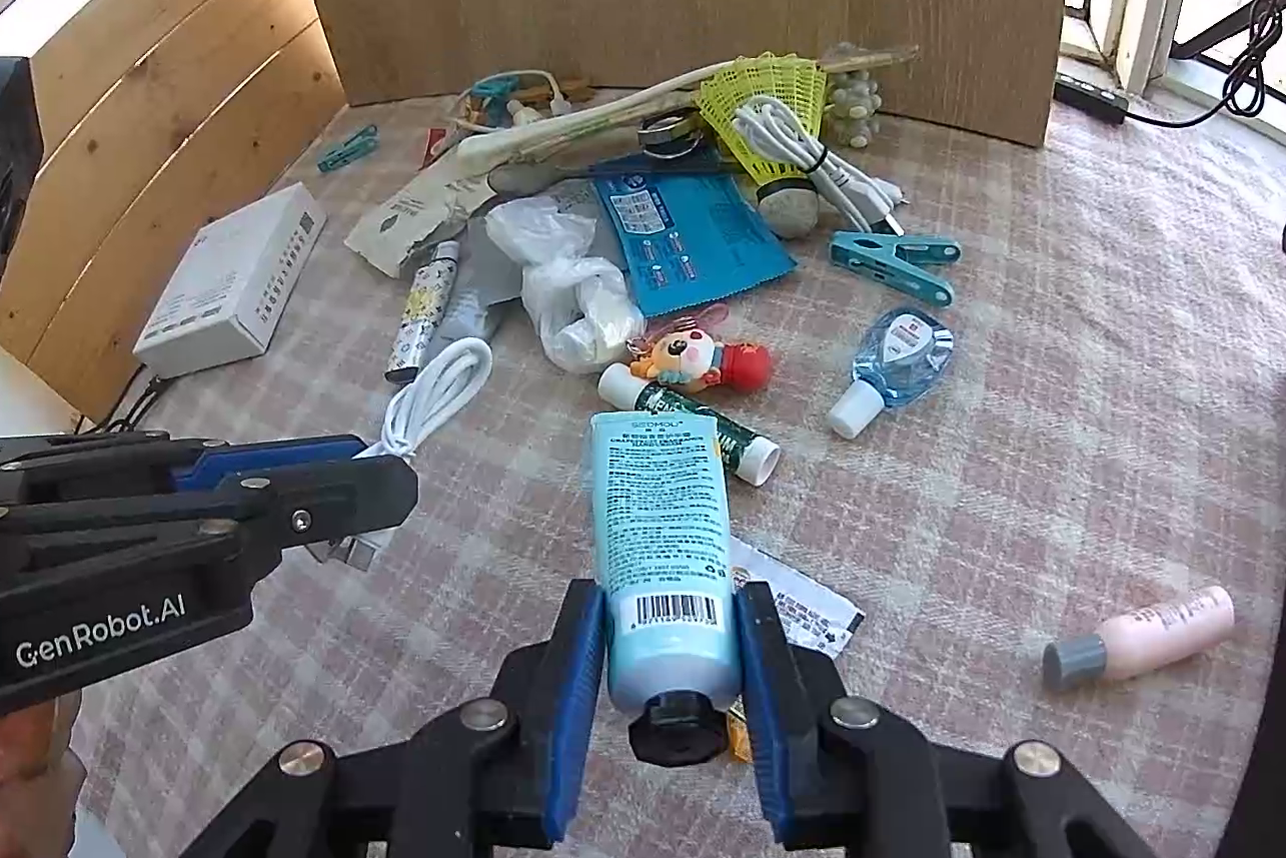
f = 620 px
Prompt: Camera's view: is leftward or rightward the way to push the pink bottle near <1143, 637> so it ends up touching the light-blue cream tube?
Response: Leftward.

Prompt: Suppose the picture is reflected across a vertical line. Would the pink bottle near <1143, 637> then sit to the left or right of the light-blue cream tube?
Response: Left.

